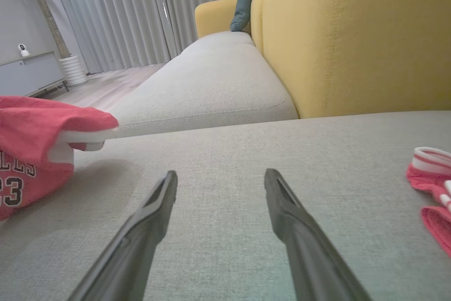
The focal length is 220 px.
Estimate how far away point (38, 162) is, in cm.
21.0
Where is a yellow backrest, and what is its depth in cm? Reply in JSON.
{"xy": [368, 44], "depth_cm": 38.7}
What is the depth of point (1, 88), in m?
1.962
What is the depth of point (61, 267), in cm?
18.0
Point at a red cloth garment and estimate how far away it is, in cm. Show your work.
Location: (6, 166)
Edges: (26, 97), (26, 205)
Apparent span = 205 − 97 = 108 px
True span ≈ 11.7 cm
Distance from the camera = focal length × true span / apparent span = 220 × 11.7 / 108 = 23.8 cm
